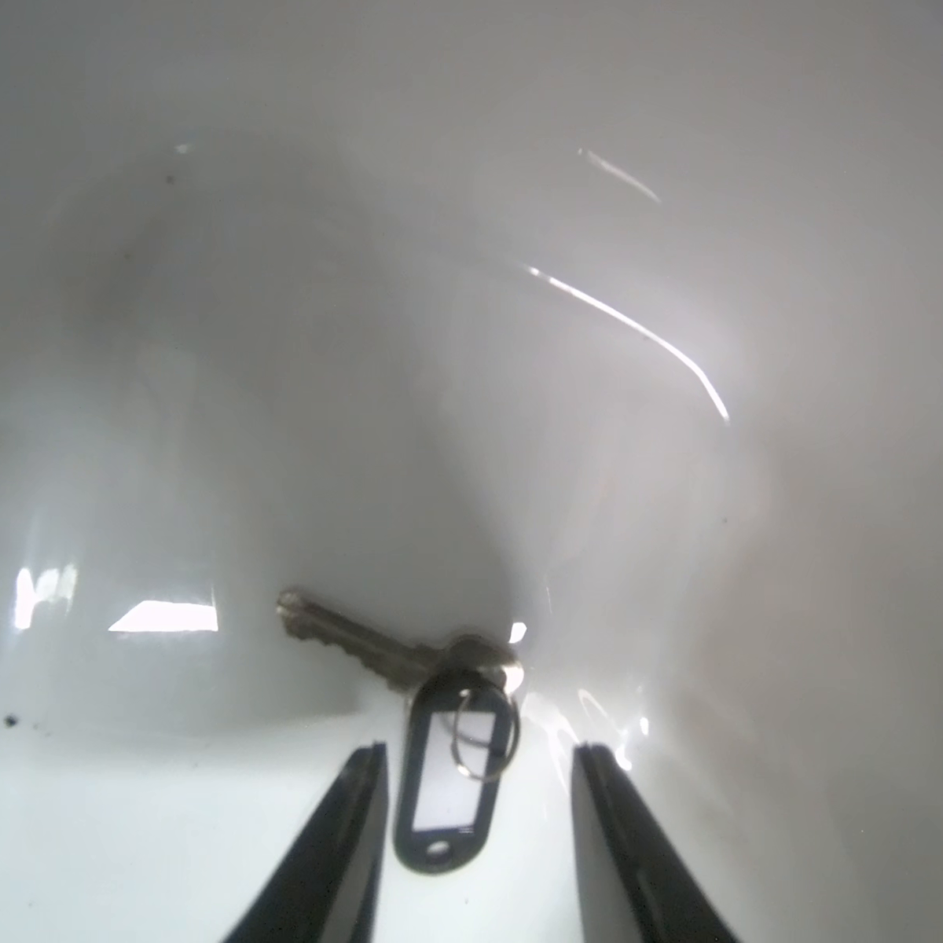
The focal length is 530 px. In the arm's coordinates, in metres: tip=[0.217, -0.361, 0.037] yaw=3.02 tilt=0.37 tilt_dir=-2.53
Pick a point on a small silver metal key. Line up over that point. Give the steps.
Small silver metal key: pixel (405, 665)
Going straight down, the gripper lands at: (472, 703)
Offset right in the picture ≈ -0.013 m
Offset up in the picture ≈ 0.008 m
Picture right, in the arm's axes = (cos(yaw), sin(yaw)) = (cos(3.02), sin(3.02)) = (-0.993, 0.121)
Picture up, in the arm's axes = (-sin(yaw), cos(yaw)) = (-0.121, -0.993)
Move = offset right × picture right + offset up × picture up = -0.013 × (-0.993, 0.121) + 0.008 × (-0.121, -0.993) = (0.012, -0.010) m
Target = tip + move = (0.217, -0.361) + (0.012, -0.010) = (0.229, -0.371) m
Distance to move = √(0.012² + (-0.010)²) = 0.016 m
Lined up already (within 0.02 m)? 0.016 < 0.02, so yes
